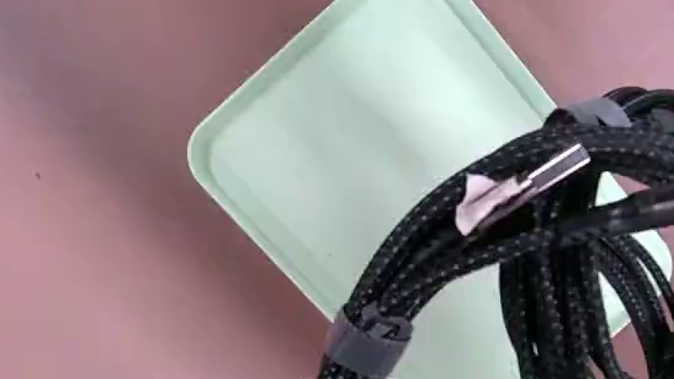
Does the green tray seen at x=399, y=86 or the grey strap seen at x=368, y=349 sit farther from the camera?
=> the green tray
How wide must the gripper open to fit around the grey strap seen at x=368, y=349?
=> 2.0 centimetres
